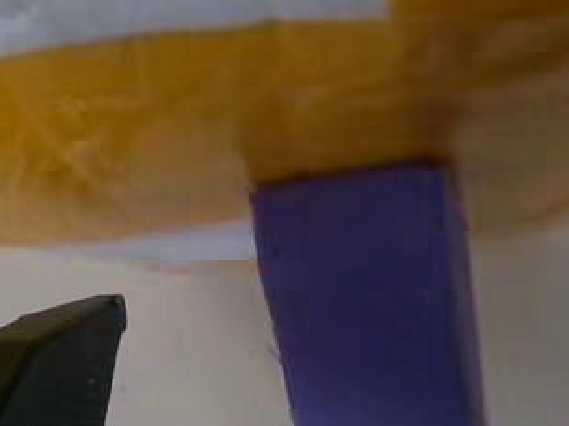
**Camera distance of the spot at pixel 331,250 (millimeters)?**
81 mm

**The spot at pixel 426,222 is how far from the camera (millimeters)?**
78 mm

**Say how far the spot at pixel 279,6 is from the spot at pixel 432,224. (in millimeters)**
28 mm

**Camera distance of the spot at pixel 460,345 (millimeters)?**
80 mm

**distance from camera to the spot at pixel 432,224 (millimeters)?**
78 mm

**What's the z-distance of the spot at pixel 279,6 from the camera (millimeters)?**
65 mm

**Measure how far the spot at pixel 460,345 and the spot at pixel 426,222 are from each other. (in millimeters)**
14 mm

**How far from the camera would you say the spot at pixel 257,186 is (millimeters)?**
84 mm

